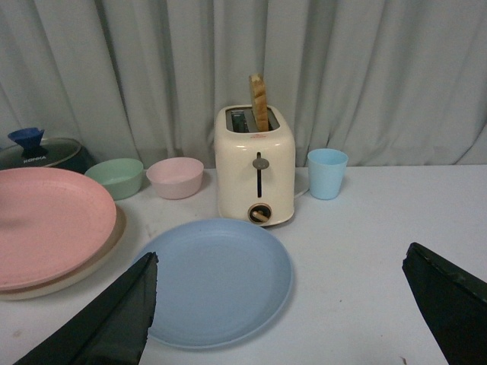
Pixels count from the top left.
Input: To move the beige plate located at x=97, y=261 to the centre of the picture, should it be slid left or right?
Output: right
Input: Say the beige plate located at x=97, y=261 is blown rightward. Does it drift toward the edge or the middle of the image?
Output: the middle
